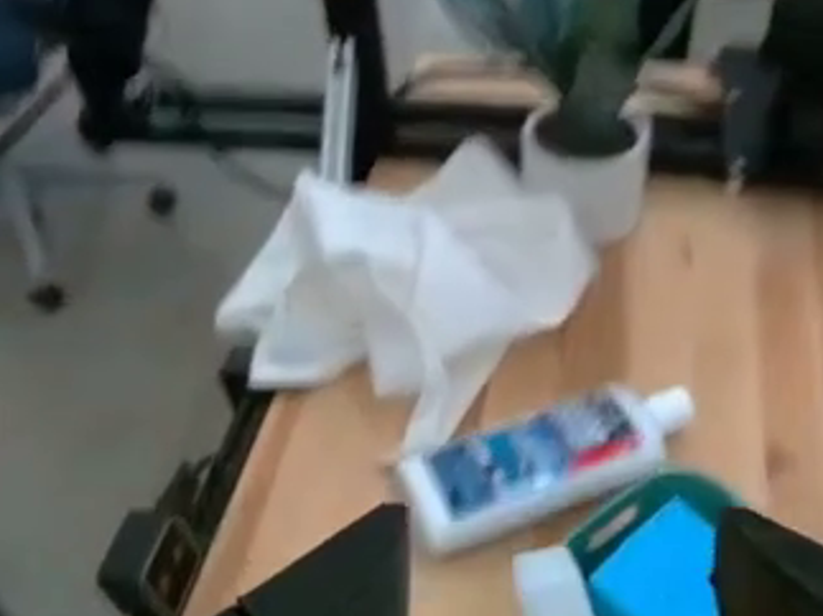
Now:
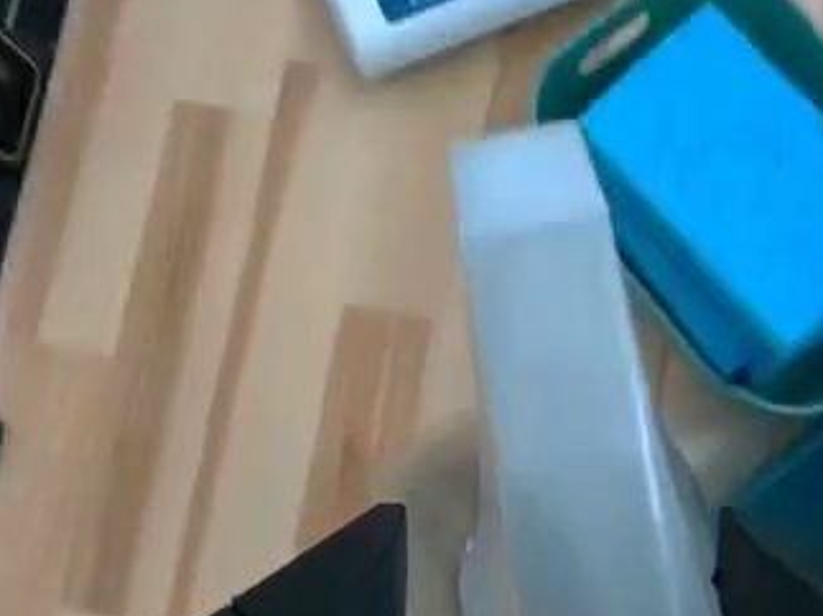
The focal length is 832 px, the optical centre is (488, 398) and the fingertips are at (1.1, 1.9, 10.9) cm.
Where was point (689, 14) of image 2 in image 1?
[662, 505]
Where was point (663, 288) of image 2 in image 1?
out of view
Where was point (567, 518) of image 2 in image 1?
out of view
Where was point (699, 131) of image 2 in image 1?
[677, 581]
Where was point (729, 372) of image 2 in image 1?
out of view
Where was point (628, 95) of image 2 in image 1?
[623, 560]
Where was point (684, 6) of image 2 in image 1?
[659, 500]
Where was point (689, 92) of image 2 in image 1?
[667, 556]
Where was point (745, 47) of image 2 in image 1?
[703, 524]
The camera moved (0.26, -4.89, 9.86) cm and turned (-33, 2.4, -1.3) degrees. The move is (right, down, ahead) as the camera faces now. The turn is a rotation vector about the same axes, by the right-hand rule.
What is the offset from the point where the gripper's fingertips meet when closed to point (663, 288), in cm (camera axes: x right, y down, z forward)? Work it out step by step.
In image 1: out of view, so can't triangulate
Depth ≈ 29.7 cm
Right of the camera = (x − centre x) × depth ÷ focal length = (663 − 488) × 29.7 ÷ 832 = 6.2 cm
Down from the camera = (y − centre y) × depth ÷ focal length = (288 − 398) × 29.7 ÷ 832 = -3.9 cm
From the fingertips = (right, down, depth) − fingertips = (6.2, -3.9, 29.7) − (1.1, 1.9, 10.9) = (5.1, -5.8, 18.8) cm
Between the fingers? no
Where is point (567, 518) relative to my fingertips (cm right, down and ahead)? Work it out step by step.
In image 1: out of view, so can't triangulate
Depth ≈ 8.5 cm
Right of the camera = (x − centre x) × depth ÷ focal length = (567 − 488) × 8.5 ÷ 832 = 0.8 cm
Down from the camera = (y − centre y) × depth ÷ focal length = (518 − 398) × 8.5 ÷ 832 = 1.2 cm
From the fingertips = (right, down, depth) − fingertips = (0.8, 1.2, 8.5) − (1.1, 1.9, 10.9) = (-0.3, -0.7, -2.4) cm
Between the fingers? maybe
